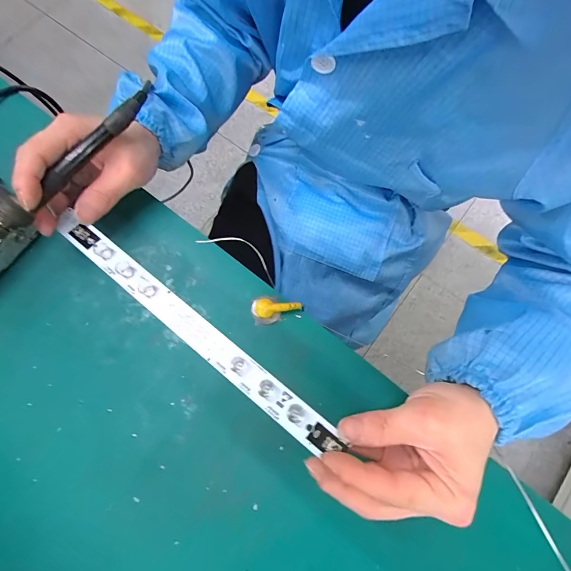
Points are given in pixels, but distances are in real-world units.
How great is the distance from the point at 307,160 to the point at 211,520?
1.270 ft

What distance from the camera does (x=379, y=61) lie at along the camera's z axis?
25.3 cm

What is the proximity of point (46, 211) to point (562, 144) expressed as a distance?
36.6 centimetres

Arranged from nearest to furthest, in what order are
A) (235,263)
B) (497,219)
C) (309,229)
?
(235,263)
(309,229)
(497,219)

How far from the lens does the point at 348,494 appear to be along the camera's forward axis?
213mm

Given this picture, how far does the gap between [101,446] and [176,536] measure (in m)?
0.087

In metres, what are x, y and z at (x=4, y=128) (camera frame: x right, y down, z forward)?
(-0.310, -0.173, 0.380)

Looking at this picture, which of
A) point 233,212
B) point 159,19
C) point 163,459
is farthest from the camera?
point 159,19

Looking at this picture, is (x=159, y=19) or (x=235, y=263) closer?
(x=235, y=263)

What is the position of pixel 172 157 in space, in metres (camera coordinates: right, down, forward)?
(-0.113, -0.128, 0.346)

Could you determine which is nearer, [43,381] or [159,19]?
[43,381]

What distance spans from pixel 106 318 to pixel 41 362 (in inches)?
2.42

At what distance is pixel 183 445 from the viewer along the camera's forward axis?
0.882ft

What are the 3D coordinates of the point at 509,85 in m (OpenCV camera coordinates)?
(0.141, -0.126, 0.217)

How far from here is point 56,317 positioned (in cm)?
29.6

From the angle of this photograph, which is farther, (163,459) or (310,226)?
(310,226)

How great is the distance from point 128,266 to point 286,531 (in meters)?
0.233

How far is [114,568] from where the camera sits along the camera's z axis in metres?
0.240

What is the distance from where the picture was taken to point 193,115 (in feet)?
1.089

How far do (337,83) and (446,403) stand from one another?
0.858 feet

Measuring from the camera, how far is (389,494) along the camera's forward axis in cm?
19.9

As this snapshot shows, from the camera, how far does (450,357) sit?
0.861ft

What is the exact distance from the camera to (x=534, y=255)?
32.8cm
